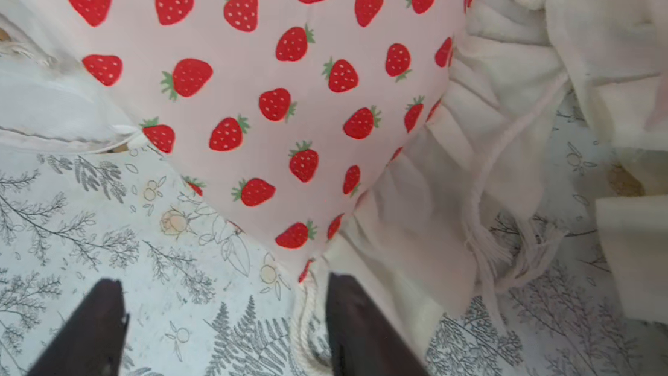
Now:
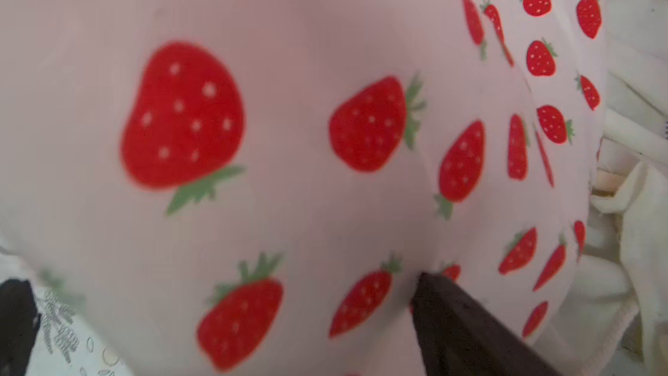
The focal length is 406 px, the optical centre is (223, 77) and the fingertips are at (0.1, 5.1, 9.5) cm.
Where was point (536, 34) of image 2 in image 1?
out of view
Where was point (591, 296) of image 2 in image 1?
[527, 79]
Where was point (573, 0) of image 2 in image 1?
out of view
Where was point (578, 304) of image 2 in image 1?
[519, 88]
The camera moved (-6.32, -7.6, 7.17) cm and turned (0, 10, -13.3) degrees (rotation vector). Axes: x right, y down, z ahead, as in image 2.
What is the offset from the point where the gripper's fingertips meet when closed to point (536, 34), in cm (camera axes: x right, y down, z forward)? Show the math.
In image 1: out of view, so can't triangulate
Depth ~ 20.8 cm
Right of the camera = (x - centre x) * depth / focal length = (536 - 223) * 20.8 / 406 = 16.0 cm
Down from the camera = (y - centre y) * depth / focal length = (34 - 77) * 20.8 / 406 = -2.2 cm
From the fingertips = (right, down, depth) - fingertips = (16.0, -2.2, 20.8) - (0.1, 5.1, 9.5) = (15.9, -7.3, 11.3) cm
Would closing now pinch that exact spot? no
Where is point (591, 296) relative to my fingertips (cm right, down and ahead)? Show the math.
In image 1: (527, 79)
Lens distortion: small
Without the rotation = (527, 79) rotated by (0, -10, 13.3) degrees = (421, 134)
Parallax in x = 421 - 591 = -170 px
Pixels from centre = 421 - 223 = 198 px
Depth = (focal length * move right - pixels from centre * move ahead) / parallax = (406 * (-6.32) - 198 * 7.17) / (-170) = (-2565.92 - 1419.66) / (-170) = -3985.58 / (-170) = 23.4 cm
Right of the camera ~ 21.2 cm
Down from the camera ~ 11.8 cm
From the fingertips = (right, down, depth) - fingertips = (21.2, 11.8, 23.4) - (0.1, 5.1, 9.5) = (21.1, 6.7, 13.9) cm
Would closing now pinch that exact spot? no
